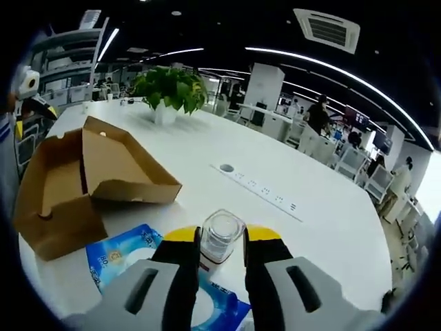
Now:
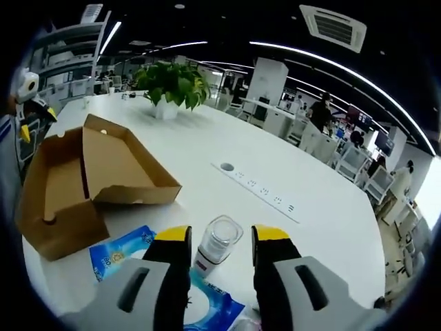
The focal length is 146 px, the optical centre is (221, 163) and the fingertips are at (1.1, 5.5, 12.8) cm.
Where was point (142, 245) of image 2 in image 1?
[141, 244]
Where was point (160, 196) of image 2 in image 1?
[160, 195]
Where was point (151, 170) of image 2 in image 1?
[151, 171]
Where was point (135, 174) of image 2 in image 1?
[134, 175]
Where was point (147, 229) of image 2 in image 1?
[147, 228]
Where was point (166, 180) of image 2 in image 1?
[166, 179]
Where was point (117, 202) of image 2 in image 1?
[116, 199]
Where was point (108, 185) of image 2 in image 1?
[107, 179]
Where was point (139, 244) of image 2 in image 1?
[138, 243]
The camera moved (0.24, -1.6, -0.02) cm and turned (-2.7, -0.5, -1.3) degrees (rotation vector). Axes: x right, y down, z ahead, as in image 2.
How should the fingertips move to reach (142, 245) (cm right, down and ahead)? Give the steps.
Match in image 1: (141, 244)
Lens distortion: too large to triangulate
Estimated depth ≈ 14.5 cm
Right of the camera ≈ -10.2 cm
Down from the camera ≈ 10.7 cm
From the fingertips = (right, down, depth) - fingertips = (-10.2, 10.7, 14.5) - (1.1, 5.5, 12.8) = (-11.3, 5.2, 1.7) cm
Between the fingers? no
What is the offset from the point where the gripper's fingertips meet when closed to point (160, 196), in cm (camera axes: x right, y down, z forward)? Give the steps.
Match in image 1: (160, 195)
Lens distortion: too large to triangulate
Estimated depth ≈ 21.6 cm
Right of the camera ≈ -9.8 cm
Down from the camera ≈ 5.4 cm
From the fingertips = (right, down, depth) - fingertips = (-9.8, 5.4, 21.6) - (1.1, 5.5, 12.8) = (-10.9, -0.1, 8.8) cm
Between the fingers? no
